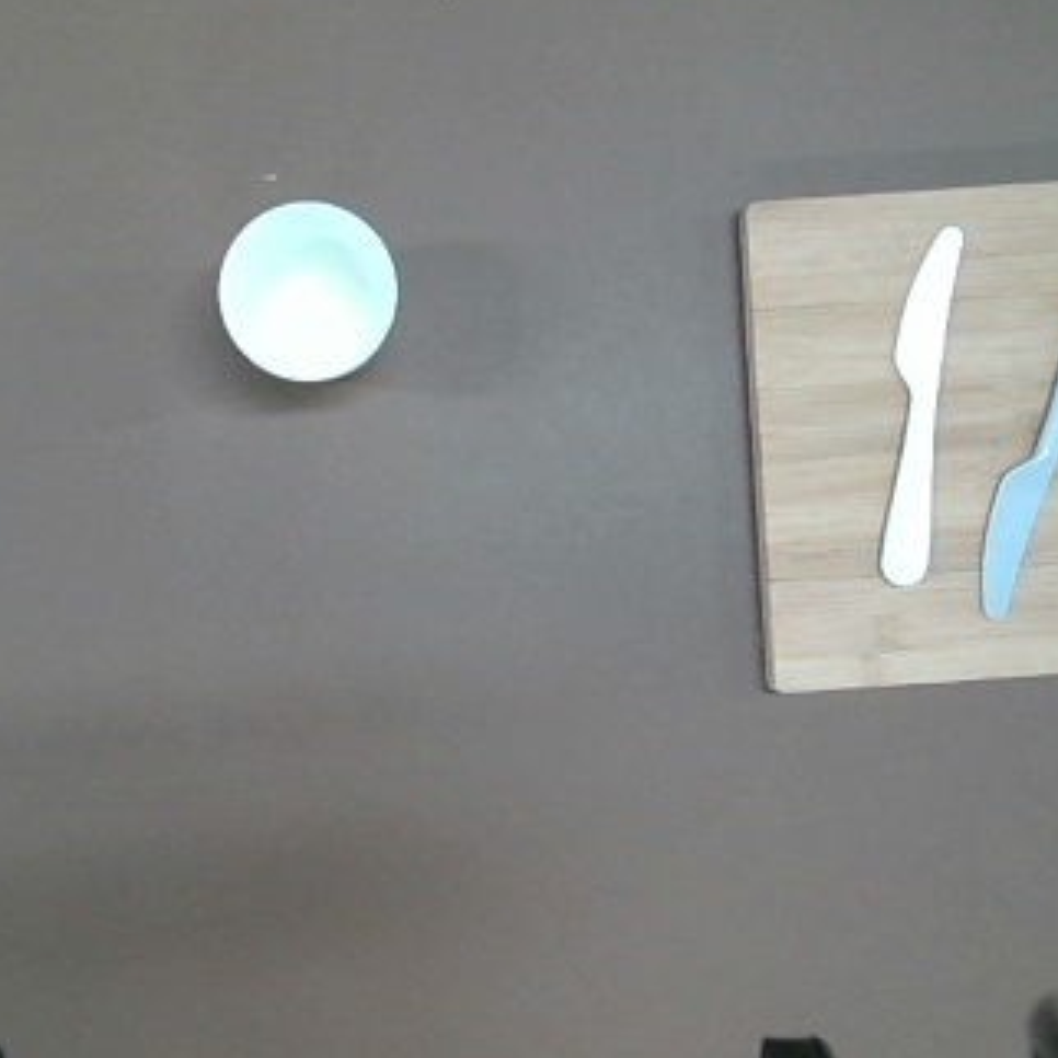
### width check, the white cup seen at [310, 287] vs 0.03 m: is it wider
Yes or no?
Yes.

